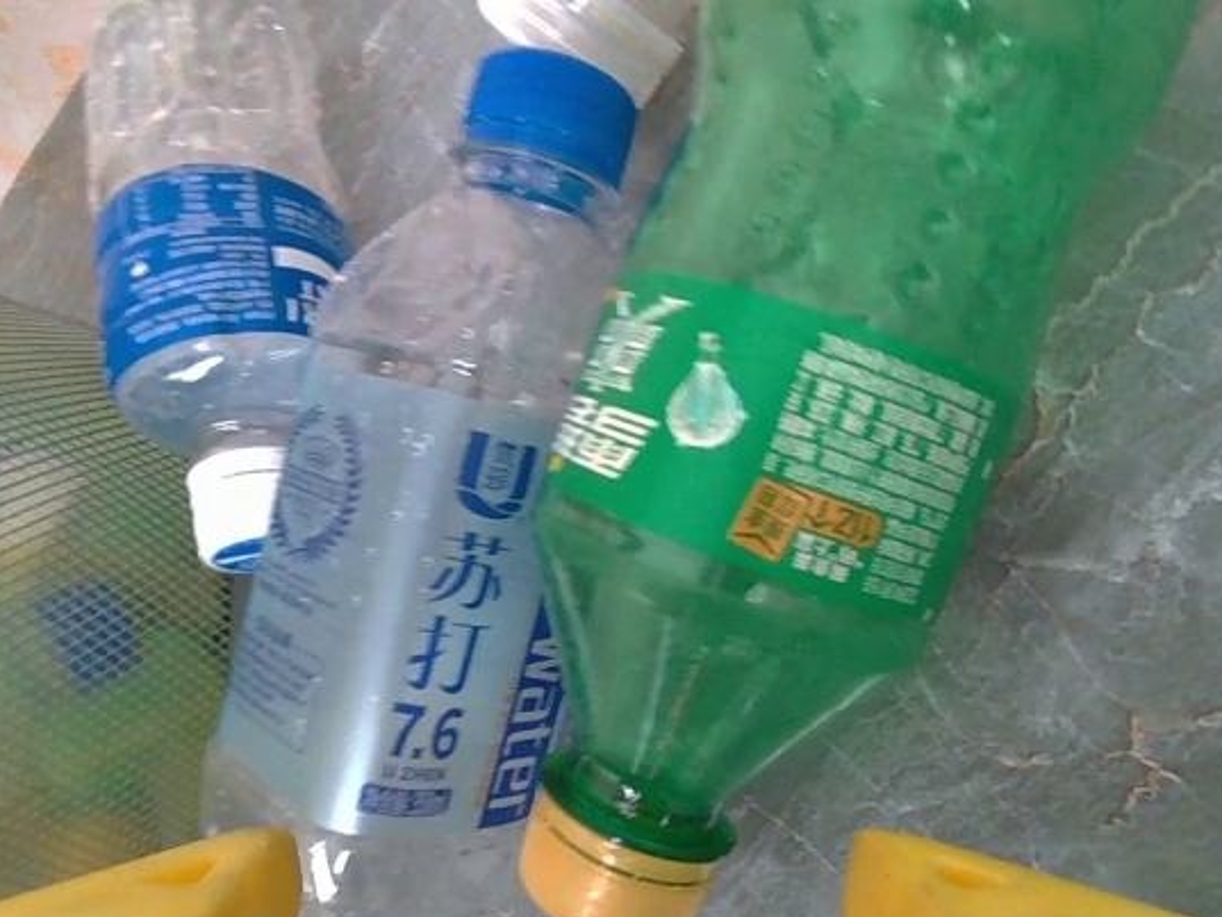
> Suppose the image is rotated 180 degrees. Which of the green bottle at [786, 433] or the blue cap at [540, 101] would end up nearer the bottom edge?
the blue cap
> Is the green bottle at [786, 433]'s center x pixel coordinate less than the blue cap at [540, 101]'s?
no
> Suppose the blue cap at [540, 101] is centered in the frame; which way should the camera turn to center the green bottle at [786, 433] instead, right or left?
right
